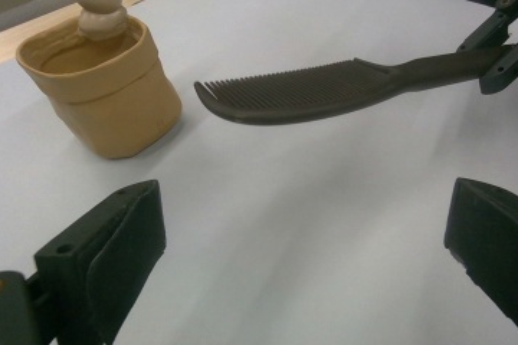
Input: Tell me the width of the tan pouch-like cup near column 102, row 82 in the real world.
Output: 78 mm.
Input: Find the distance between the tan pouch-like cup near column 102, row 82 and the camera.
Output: 183 mm.
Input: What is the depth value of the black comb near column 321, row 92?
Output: 160 mm.
